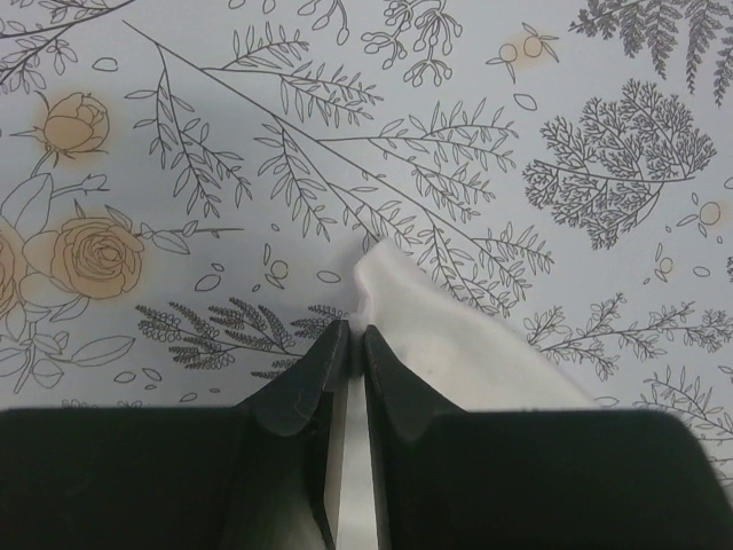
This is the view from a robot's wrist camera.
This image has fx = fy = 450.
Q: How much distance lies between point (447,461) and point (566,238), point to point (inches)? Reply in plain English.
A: The distance separating point (447,461) and point (566,238) is roughly 5.7 inches.
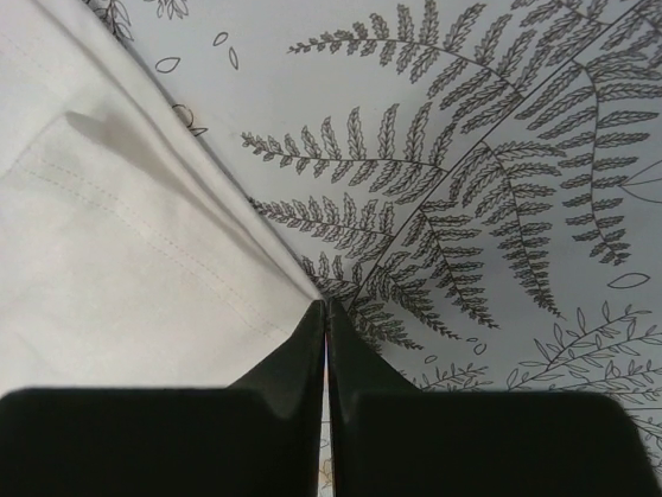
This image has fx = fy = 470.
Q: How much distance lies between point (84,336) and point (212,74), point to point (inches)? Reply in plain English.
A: The distance separating point (84,336) and point (212,74) is roughly 4.9 inches.
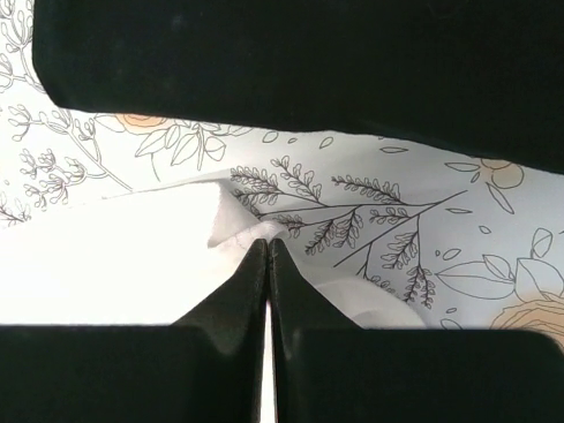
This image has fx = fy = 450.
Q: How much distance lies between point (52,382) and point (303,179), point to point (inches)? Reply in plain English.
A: The distance separating point (52,382) and point (303,179) is roughly 5.6 inches.
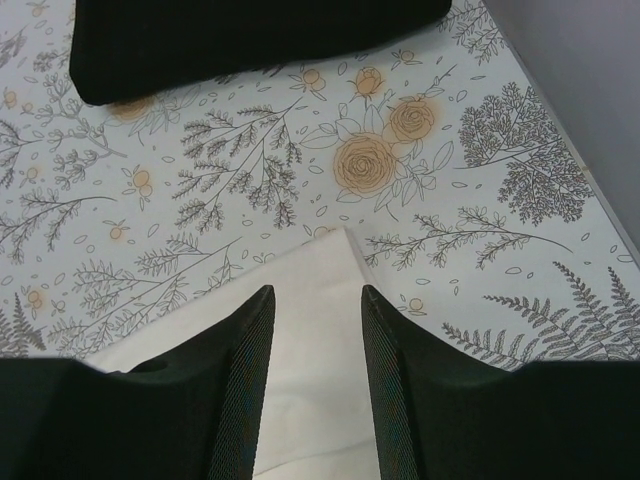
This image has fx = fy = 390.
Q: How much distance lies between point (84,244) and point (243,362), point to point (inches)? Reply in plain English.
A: The distance separating point (84,244) and point (243,362) is roughly 9.6 inches.
